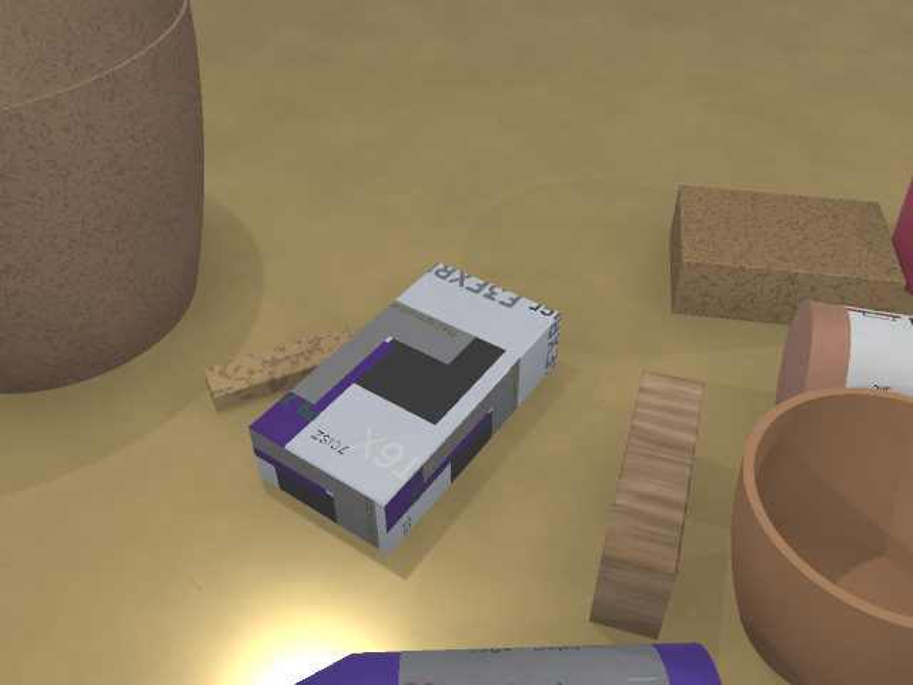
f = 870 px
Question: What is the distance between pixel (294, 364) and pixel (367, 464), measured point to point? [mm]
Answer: 93 millimetres

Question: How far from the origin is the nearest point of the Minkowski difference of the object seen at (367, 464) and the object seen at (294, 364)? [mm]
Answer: 7 millimetres

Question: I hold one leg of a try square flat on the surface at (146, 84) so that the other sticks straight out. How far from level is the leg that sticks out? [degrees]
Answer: 2°

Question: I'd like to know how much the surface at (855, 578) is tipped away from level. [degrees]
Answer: 0°

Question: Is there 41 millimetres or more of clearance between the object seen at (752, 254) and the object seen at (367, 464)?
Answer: Yes

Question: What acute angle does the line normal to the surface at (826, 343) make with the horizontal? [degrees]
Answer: 67°

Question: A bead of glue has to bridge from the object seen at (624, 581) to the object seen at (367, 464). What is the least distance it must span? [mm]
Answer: 52 millimetres

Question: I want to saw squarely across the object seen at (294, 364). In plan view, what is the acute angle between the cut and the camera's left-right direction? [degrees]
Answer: 65°

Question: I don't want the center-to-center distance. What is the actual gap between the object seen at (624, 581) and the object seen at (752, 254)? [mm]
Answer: 93 millimetres

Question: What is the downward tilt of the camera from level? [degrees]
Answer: 42°

